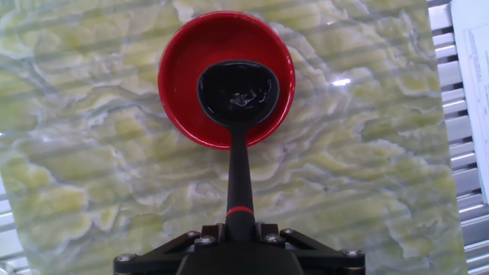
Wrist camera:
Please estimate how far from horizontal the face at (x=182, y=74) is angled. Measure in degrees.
about 38°

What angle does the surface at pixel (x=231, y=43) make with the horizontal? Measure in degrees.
about 29°

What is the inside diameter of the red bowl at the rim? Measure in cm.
about 15.1 centimeters

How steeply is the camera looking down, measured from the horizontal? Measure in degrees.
about 82°

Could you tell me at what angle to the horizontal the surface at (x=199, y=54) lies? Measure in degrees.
about 31°

